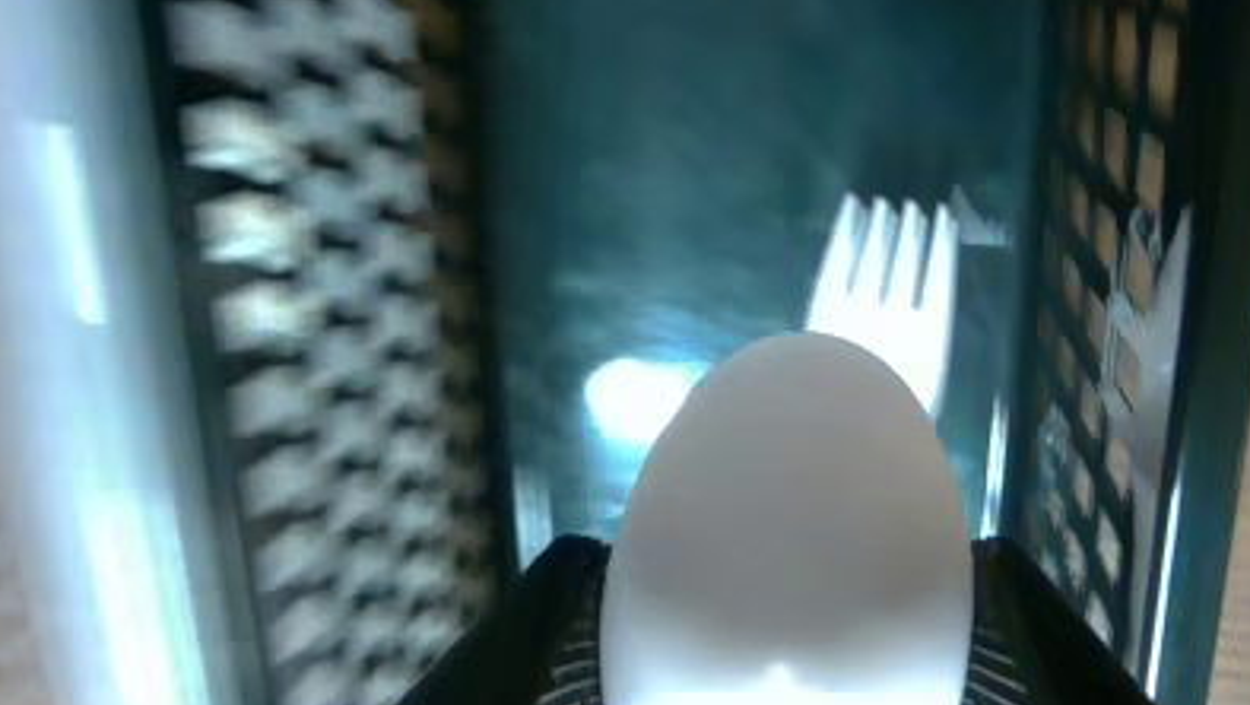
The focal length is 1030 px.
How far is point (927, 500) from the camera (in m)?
0.093
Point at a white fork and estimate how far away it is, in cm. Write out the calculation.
Position in the image: (893, 258)
Endpoints: (812, 289), (953, 313)
Apparent span = √((953 − 812)² + (313 − 289)²) = 143 px
Real span ≈ 2.6 cm
Depth = focal length × real span / apparent span = 1030 × 2.6 / 143 = 18.7 cm
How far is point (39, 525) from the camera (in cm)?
24.2
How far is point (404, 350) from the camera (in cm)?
17.4
